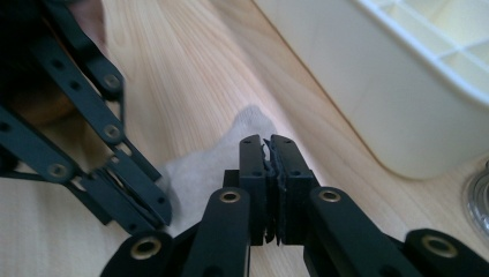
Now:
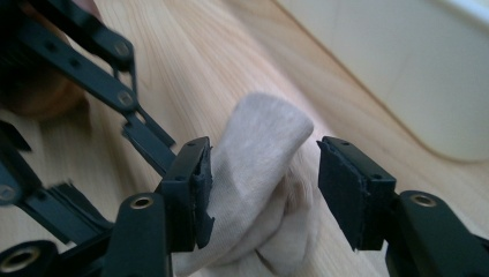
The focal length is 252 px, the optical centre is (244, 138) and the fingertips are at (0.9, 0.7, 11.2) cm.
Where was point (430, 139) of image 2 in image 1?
[385, 156]
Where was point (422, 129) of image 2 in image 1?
[378, 147]
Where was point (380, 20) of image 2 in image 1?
[349, 47]
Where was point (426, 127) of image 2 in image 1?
[381, 145]
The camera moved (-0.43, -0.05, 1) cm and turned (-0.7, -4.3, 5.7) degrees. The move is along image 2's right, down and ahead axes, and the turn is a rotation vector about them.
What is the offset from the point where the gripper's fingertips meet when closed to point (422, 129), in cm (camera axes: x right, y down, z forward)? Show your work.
In image 1: (378, 147)
Lens distortion: small
Without the rotation = (378, 147) rotated by (0.7, 4.3, -5.7) degrees = (403, 129)
Shift in x = 403 - 422 = -19 px
Pixels from centre = 403 - 244 = 159 px
Depth = (focal length * move right - pixels from centre * move ahead) / shift = (252 * (-0.43) - 159 * 1) / (-19) = (-108.36 - 159) / (-19) = -267.36 / (-19) = 14.1 cm
Right of the camera = (x - centre x) * depth / focal length = (422 - 244) * 14.1 / 252 = 10.0 cm
Down from the camera = (y - centre y) * depth / focal length = (129 - 138) * 14.1 / 252 = -0.5 cm
Offset = (right, down, depth) - fingertips = (10.0, -0.5, 14.1) - (0.9, 0.7, 11.2) = (9.1, -1.2, 2.9) cm
If I closed now, would that point be between the fingertips? no
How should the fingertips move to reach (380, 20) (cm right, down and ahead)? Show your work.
In image 1: (349, 47)
Lens distortion: small
Without the rotation = (349, 47) rotated by (0.7, 4.3, -5.7) degrees = (362, 29)
Shift in x = 362 - 380 = -18 px
Pixels from centre = 362 - 244 = 118 px
Depth = (focal length * move right - pixels from centre * move ahead) / shift = (252 * (-0.43) - 118 * 1) / (-18) = (-108.36 - 118) / (-18) = -226.36 / (-18) = 12.6 cm
Right of the camera = (x - centre x) * depth / focal length = (380 - 244) * 12.6 / 252 = 6.8 cm
Down from the camera = (y - centre y) * depth / focal length = (20 - 138) * 12.6 / 252 = -5.9 cm
Offset = (right, down, depth) - fingertips = (6.8, -5.9, 12.6) - (0.9, 0.7, 11.2) = (5.9, -6.6, 1.4) cm
If I closed now, would that point be between the fingertips? no
